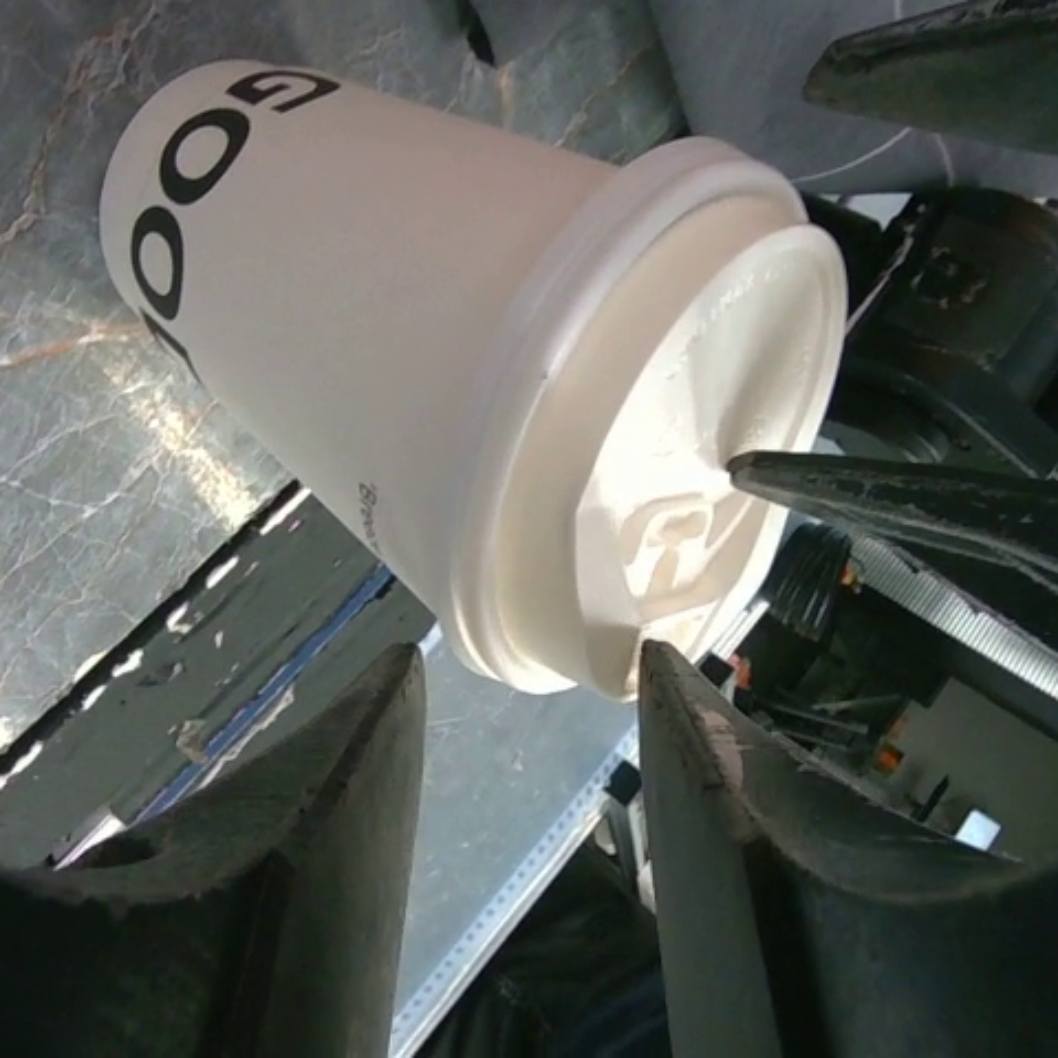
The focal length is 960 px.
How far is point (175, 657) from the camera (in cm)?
26.6
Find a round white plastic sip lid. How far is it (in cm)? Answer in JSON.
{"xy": [671, 331], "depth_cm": 10.6}
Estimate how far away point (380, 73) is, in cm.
21.5
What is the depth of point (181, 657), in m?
0.27
